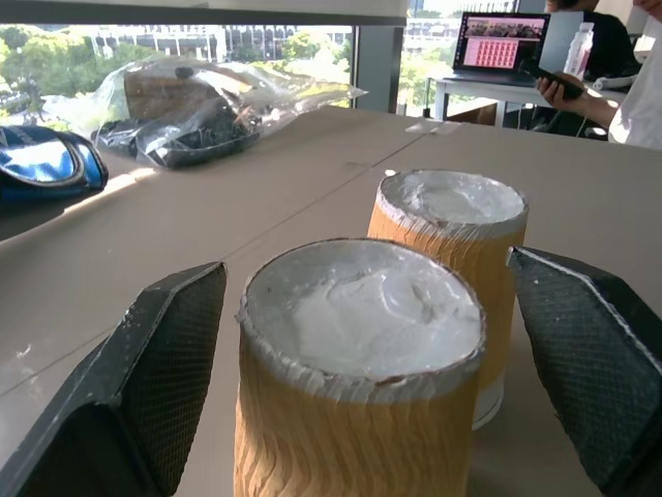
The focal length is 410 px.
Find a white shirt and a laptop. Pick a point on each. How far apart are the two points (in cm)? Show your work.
White shirt: at (637, 121), depth ≈ 87.6 cm
Laptop: at (494, 41), depth ≈ 137.4 cm
Gap in the image plane ≈ 43.9 cm
Depth gap = 137.4 − 87.6 = 49.8 cm
Straight-line distance = √(gap in the image plane² + depth gap²) = √(43.9² + 49.8²) = 66.4 cm
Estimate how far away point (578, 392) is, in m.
0.072
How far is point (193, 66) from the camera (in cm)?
49.0
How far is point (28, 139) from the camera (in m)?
0.310
